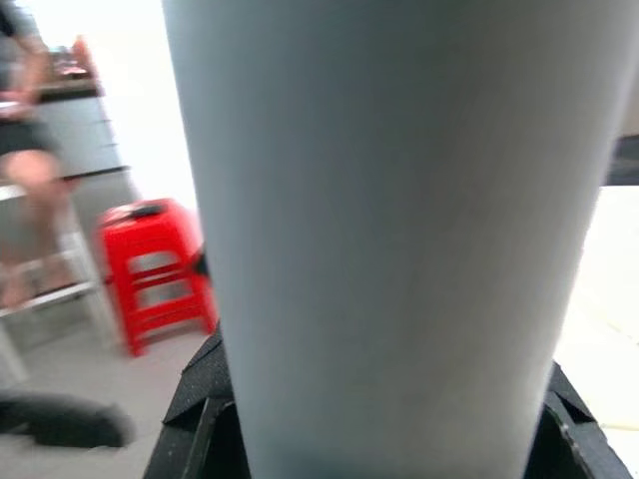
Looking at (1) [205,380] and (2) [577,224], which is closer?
(2) [577,224]

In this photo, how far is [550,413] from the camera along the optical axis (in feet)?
0.208

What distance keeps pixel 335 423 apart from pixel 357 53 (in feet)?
0.152

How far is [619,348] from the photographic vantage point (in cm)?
34.4

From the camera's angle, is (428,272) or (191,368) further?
(191,368)

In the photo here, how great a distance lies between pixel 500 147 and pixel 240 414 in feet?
0.174

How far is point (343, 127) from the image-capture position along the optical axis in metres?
0.039

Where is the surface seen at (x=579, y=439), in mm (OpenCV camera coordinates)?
(39, 31, 60)

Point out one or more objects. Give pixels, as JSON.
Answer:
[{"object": "red stool", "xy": [159, 268]}]

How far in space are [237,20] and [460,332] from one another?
0.042m

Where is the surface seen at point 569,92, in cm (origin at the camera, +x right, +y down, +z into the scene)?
(2.4, -1.4, 3.9)

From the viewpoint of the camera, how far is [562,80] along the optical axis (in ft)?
0.126

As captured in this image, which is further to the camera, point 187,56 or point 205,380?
point 205,380

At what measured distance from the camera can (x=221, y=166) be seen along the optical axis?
0.046 meters

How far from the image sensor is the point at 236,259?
0.050 meters

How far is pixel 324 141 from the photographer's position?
40mm

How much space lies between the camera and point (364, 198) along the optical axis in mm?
41
